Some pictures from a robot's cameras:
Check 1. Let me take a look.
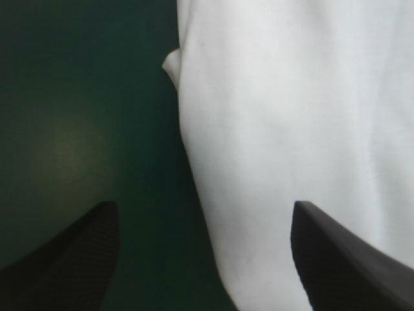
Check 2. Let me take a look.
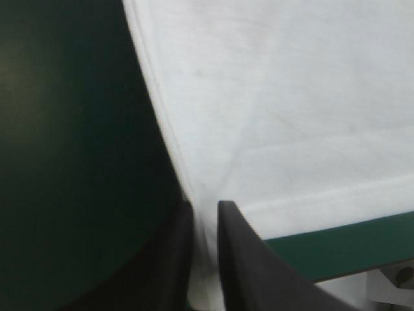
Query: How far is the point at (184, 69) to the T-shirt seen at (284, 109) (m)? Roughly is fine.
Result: 0.05 metres
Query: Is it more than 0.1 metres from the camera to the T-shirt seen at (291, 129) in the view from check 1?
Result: yep
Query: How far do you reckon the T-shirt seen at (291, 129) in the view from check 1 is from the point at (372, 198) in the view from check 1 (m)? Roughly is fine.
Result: 0.06 metres
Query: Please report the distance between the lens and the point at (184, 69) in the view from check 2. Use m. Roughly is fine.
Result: 0.14 metres
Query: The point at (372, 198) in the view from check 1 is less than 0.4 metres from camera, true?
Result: yep
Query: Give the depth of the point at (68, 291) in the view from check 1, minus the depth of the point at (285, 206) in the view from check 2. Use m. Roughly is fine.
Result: -0.08 metres
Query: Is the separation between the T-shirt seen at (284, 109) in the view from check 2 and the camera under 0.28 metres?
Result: yep
